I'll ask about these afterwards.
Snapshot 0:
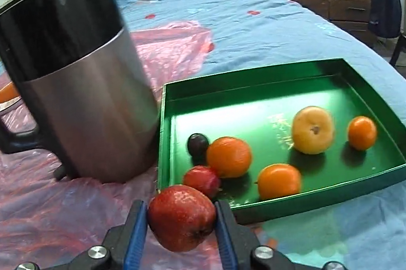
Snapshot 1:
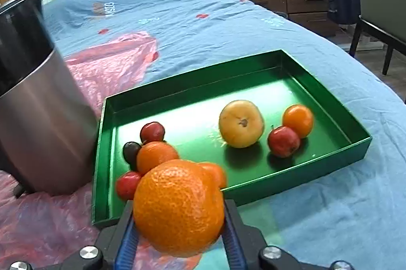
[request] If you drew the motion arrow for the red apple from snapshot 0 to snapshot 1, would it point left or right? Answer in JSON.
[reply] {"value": "right"}
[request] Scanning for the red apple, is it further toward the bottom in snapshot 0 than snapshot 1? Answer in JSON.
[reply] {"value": "yes"}
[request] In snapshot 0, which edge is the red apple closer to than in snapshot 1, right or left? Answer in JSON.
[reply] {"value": "left"}
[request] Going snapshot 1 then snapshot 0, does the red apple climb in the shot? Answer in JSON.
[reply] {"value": "no"}
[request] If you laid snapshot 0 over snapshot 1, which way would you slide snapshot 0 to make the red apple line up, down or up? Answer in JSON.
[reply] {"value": "up"}
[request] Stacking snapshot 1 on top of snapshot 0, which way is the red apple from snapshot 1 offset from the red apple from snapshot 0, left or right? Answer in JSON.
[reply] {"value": "right"}
